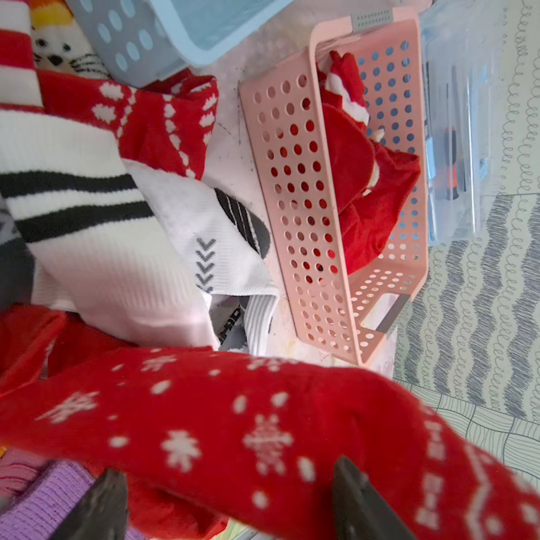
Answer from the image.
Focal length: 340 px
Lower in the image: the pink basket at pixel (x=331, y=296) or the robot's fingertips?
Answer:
In the image, the robot's fingertips appear lower than the pink basket at pixel (x=331, y=296).
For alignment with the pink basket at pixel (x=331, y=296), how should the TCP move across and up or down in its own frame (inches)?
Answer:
The alignment correction needed for the pink basket at pixel (x=331, y=296) in the tool frame is 3.9 in to the right and 2.6 in down.
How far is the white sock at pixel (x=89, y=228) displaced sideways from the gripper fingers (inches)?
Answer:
Roughly 2.6 in to the left for the white sock at pixel (x=89, y=228).
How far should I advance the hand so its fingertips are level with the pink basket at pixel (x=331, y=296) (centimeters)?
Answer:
Roughly 22.7 cm ahead of the tips.
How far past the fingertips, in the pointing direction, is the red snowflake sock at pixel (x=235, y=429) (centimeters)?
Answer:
1.0 cm or so.
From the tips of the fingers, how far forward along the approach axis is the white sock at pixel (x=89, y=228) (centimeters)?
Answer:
The white sock at pixel (x=89, y=228) is 8.8 cm ahead.
